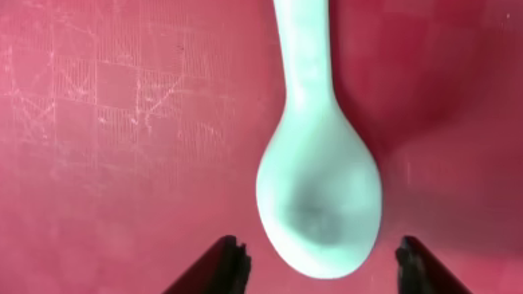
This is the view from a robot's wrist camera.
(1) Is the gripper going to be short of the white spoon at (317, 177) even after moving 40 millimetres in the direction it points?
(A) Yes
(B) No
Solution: B
